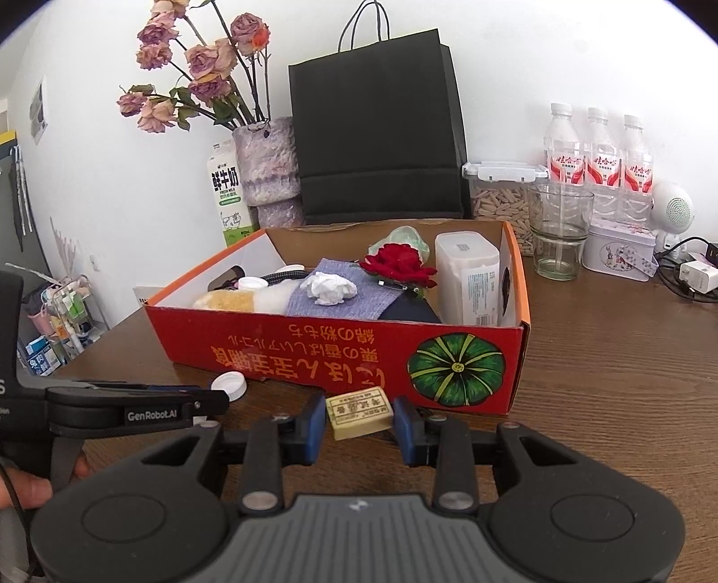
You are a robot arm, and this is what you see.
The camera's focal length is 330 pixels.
Checking: how far is the surface at (607,365) from my camera right now? Use inches.
=> 8.6 inches
The surface at (325,118) is how far from the surface at (607,365)? Use inches.
=> 18.9 inches
So how far away from us is the surface at (325,118) in this picture? Use inches.
=> 17.1 inches
Distance from the surface at (275,143) to the surface at (205,232)? Use inches.
=> 16.7 inches
Check whether the distance from the camera to the surface at (387,203) is below 8 inches. Return a boolean.
=> False
